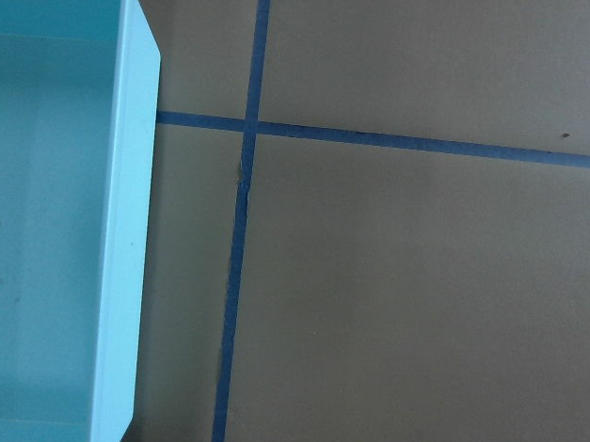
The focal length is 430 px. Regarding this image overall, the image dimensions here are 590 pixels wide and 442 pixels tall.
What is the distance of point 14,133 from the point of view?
345 mm

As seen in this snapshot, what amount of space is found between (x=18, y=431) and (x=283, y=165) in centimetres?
29.2

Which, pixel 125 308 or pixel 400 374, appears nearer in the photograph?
pixel 125 308

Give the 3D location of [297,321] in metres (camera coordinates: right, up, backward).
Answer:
(0.002, -0.081, -0.352)

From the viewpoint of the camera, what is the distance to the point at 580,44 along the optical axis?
365 millimetres

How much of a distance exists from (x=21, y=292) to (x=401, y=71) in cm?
35.3

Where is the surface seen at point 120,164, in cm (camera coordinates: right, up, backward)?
(-9.6, 3.1, -24.0)

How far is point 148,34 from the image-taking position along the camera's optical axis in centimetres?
29.4

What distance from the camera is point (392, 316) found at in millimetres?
355

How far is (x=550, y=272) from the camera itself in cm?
36.0

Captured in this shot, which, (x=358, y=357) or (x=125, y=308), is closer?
(x=125, y=308)

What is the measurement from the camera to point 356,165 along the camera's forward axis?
356 millimetres

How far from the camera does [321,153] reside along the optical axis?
35.6cm

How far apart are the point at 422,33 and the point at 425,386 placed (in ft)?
0.95

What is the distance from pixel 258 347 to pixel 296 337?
0.105ft

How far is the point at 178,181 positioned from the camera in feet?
1.15

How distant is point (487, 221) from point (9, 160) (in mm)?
389

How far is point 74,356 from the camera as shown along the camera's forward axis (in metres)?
0.34

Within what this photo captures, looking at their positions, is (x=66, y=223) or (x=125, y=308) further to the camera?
(x=66, y=223)

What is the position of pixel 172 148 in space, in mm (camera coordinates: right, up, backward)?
(-99, 59, -351)

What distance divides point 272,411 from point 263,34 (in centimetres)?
30.6
